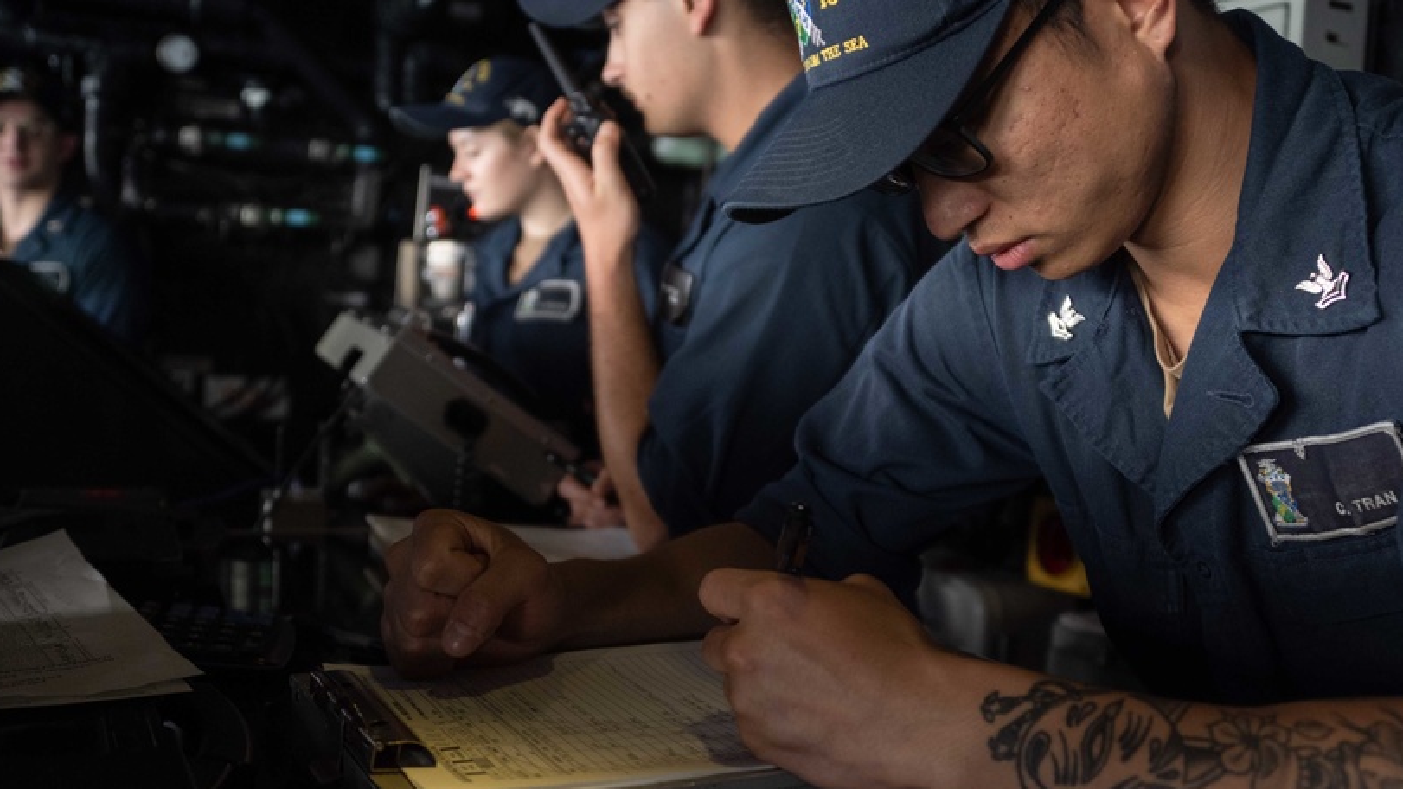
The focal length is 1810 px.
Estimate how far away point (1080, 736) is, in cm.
86.7
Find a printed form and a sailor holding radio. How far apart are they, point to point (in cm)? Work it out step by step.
Printed form: at (564, 725), depth ≈ 93.1 cm
Sailor holding radio: at (722, 269), depth ≈ 156.7 cm
Gap in the image plane ≈ 29.0 cm
Depth gap = 156.7 - 93.1 = 63.6 cm
Total distance = √(gap in the image plane² + depth gap²) = √(29.0² + 63.6²) = 69.9 cm
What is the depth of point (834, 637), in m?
0.89
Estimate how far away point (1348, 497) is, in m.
1.00
